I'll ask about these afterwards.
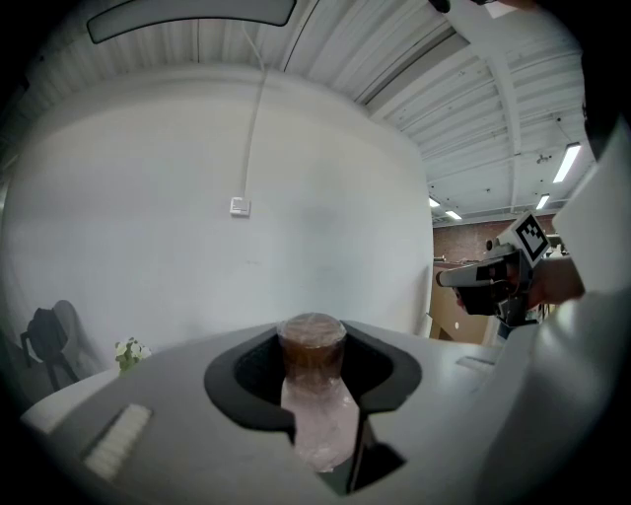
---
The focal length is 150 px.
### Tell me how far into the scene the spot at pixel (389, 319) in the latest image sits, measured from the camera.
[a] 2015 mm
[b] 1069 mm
[b] 1069 mm

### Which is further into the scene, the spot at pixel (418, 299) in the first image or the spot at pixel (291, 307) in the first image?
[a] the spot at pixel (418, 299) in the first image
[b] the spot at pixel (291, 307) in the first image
[a] the spot at pixel (418, 299) in the first image

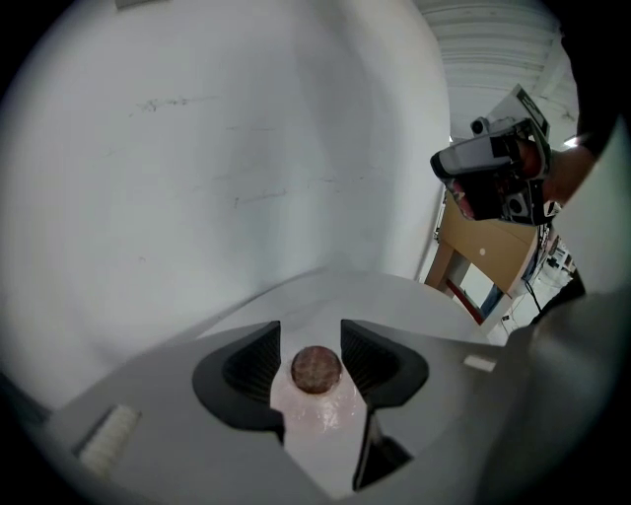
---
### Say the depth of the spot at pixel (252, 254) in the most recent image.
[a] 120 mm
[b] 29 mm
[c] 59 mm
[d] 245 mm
[d] 245 mm

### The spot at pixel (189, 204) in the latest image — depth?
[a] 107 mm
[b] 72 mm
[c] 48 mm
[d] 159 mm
[d] 159 mm

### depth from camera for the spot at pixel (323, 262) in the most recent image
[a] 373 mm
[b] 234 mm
[a] 373 mm

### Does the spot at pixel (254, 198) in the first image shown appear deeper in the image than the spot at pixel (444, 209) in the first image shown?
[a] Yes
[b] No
[b] No

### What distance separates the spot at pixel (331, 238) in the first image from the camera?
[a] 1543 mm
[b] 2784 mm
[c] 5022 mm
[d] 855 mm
[d] 855 mm

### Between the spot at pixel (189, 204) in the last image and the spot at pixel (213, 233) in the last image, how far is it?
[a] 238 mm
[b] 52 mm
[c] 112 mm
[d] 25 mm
[b] 52 mm

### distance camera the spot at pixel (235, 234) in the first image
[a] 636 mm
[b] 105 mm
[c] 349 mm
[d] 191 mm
[a] 636 mm

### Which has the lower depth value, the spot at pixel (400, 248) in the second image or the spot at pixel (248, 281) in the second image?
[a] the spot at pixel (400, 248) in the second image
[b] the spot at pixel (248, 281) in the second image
[b] the spot at pixel (248, 281) in the second image

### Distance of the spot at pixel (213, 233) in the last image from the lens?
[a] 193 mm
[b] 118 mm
[a] 193 mm

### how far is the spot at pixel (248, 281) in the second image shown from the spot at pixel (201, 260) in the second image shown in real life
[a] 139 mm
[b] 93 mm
[b] 93 mm

